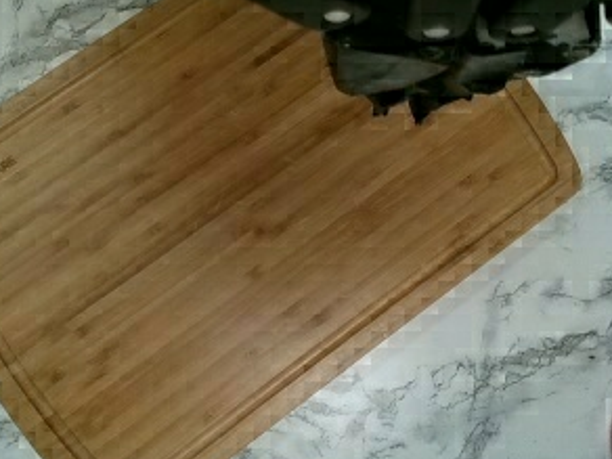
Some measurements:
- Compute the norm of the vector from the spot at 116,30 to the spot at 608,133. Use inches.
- 14.5in
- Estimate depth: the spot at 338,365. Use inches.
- 17.1in
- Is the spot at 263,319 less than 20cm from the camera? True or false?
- false
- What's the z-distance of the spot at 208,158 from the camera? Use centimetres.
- 45.5cm
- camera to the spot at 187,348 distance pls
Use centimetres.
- 43.2cm
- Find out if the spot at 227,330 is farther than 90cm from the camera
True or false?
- false
